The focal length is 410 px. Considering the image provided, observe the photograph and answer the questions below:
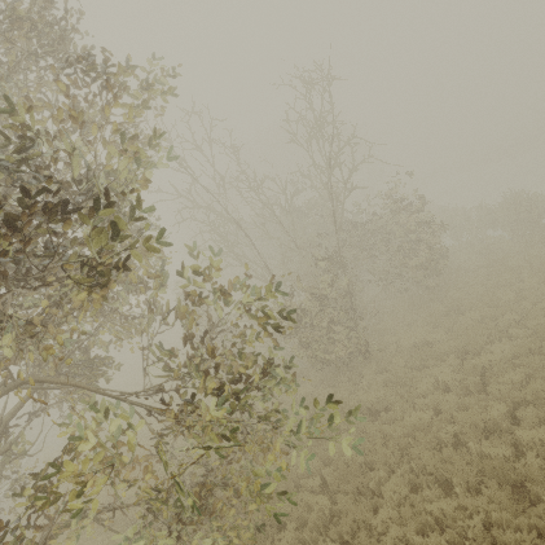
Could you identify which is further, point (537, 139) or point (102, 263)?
point (537, 139)

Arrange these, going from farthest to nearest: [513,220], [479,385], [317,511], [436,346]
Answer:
[513,220]
[436,346]
[479,385]
[317,511]

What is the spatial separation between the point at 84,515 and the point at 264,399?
11.7 feet

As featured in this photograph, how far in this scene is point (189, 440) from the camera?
290 inches

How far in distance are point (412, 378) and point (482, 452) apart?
3917 millimetres

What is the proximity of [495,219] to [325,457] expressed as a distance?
1912cm

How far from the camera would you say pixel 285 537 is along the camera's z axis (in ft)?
26.5

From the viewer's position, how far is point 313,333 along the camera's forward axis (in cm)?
1331

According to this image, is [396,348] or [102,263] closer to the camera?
[102,263]

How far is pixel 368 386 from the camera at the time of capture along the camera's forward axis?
13.3 m

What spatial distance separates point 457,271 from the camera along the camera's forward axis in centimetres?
1974

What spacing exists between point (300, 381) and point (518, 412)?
7.25 metres

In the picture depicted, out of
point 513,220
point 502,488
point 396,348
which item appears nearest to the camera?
point 502,488

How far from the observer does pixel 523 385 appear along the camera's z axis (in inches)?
398

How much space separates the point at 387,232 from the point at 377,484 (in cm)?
1068

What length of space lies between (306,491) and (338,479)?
1.04 metres

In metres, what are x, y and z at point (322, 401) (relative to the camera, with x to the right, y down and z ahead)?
(1.55, 4.10, 13.01)

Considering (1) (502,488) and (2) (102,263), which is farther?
(1) (502,488)

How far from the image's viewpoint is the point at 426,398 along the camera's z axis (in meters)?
11.4

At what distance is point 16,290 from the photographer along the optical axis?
126 inches

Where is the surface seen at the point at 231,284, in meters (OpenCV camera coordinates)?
(-0.56, 0.16, 5.45)

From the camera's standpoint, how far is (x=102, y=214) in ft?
10.0
